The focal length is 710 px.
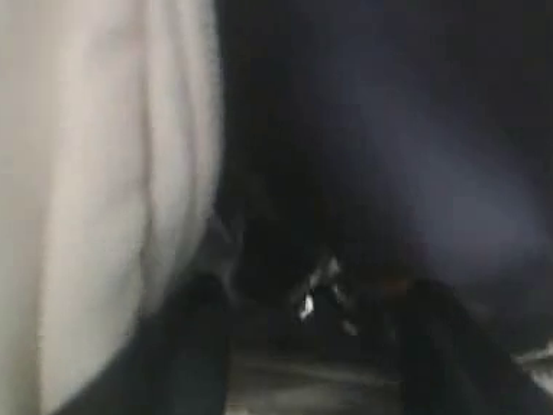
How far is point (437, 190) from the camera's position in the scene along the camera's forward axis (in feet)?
0.368

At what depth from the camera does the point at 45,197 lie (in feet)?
0.323

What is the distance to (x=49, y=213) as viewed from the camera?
3.90 inches

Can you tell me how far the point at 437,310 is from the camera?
0.344 ft

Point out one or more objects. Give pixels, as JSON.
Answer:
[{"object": "small bright glint", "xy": [309, 304]}]

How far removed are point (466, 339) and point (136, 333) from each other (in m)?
0.044

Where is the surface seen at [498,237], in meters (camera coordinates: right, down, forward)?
(0.036, 0.005, 0.116)

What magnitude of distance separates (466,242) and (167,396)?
54 millimetres

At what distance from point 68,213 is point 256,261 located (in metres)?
0.032

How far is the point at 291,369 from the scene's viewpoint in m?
0.121

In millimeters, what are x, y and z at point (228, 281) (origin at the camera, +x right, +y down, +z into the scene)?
(-8, 12, 118)

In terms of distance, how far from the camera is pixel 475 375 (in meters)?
0.088

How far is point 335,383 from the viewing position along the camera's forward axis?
0.402 feet

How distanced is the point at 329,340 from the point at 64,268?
4.5cm

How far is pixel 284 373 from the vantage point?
0.121 meters
